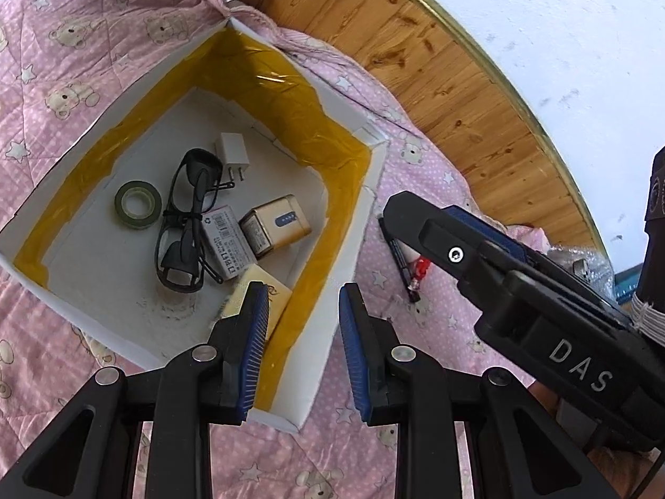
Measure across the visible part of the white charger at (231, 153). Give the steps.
True size: about 5.0 cm
Edges: (226, 132), (237, 175)
Size in pixels = sqrt((237 - 226)^2 + (175 - 132)^2) = 44 px
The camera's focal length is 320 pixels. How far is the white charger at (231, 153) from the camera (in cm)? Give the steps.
Distance from the camera = focal length * true size / size in pixels = 320 * 5.0 / 44 = 36.4 cm
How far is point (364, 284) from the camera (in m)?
0.40
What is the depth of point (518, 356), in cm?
6.1
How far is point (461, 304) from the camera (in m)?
0.49
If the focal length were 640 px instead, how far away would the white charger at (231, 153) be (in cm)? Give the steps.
Distance from the camera = focal length * true size / size in pixels = 640 * 5.0 / 44 = 72.7 cm
